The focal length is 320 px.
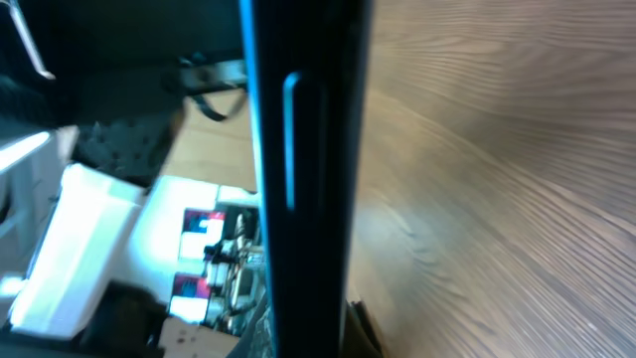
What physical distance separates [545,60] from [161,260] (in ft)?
11.590

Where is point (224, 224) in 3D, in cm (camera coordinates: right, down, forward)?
(-89.7, 45.7, 317.6)

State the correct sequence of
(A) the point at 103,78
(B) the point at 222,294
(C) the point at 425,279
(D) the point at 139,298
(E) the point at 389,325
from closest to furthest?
(A) the point at 103,78 → (D) the point at 139,298 → (C) the point at 425,279 → (E) the point at 389,325 → (B) the point at 222,294

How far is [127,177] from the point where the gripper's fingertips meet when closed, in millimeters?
191

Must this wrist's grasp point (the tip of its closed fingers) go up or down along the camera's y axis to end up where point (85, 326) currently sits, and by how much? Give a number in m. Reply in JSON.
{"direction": "down", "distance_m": 0.112}

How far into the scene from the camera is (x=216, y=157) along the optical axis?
90.7 cm

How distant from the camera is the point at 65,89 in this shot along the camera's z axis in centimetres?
12.8

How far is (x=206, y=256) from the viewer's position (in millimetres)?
2865

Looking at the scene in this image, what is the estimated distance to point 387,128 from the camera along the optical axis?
63.8cm

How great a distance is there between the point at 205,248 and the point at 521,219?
2.915 meters

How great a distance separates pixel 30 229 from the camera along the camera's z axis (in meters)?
3.946

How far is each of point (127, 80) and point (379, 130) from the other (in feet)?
1.899

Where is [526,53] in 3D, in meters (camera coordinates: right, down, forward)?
(0.237, -0.140, 0.358)

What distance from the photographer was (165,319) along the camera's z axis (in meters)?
0.377

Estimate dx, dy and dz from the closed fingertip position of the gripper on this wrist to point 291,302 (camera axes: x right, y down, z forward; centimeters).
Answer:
(-0.4, -1.1, -3.5)

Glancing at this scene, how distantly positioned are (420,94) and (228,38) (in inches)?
18.16

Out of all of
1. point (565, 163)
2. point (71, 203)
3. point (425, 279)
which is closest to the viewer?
point (71, 203)

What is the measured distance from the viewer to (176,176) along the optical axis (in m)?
0.908

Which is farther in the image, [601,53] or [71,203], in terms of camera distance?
[601,53]

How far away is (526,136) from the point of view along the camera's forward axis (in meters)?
0.341

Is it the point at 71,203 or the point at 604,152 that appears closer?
the point at 71,203

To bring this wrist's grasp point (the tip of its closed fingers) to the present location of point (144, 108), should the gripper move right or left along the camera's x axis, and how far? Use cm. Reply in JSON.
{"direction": "left", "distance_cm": 7.3}

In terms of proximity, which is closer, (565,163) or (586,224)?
(586,224)

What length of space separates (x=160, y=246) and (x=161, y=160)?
3.446 m

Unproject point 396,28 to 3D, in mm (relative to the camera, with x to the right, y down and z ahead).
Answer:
(169, -312, 671)

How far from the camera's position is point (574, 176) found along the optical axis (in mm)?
288

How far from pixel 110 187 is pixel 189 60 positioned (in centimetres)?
13.8
